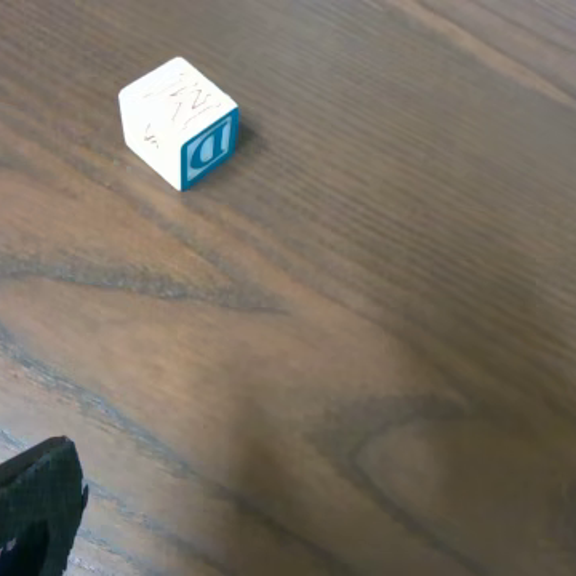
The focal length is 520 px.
| the block at column 180, row 114 est. width | 4.2 cm |
| measured depth of the block at column 180, row 114 | 17.6 cm |
